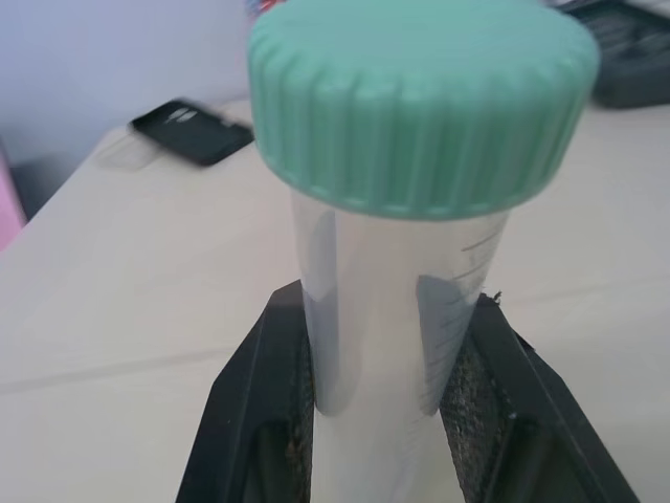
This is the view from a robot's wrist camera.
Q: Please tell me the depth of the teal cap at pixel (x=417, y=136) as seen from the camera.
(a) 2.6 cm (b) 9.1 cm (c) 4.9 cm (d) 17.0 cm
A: (c) 4.9 cm
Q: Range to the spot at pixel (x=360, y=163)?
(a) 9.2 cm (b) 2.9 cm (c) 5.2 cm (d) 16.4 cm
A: (c) 5.2 cm
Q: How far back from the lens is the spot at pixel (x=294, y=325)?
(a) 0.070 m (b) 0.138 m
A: (a) 0.070 m
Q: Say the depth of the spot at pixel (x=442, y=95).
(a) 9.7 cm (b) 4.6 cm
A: (b) 4.6 cm
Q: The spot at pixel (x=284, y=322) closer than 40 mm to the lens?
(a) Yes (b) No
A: (b) No
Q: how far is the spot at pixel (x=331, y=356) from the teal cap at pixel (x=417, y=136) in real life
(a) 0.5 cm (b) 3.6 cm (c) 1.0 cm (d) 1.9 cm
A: (b) 3.6 cm
